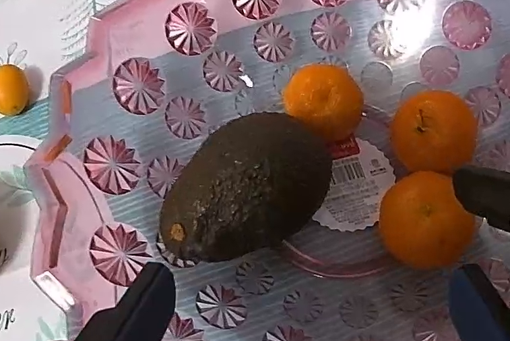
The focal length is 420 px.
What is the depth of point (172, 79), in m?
0.204
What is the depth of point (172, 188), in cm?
16.6
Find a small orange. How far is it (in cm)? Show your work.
Position in the image: (322, 94)
Edges: (293, 75), (359, 121)
Span in the image = sqrt((359 - 293)^2 + (121 - 75)^2) = 80 px
True span ≈ 4.0 cm
Depth = focal length * true span / span in the image = 420 * 4.0 / 80 = 21.0 cm
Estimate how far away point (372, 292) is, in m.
0.191
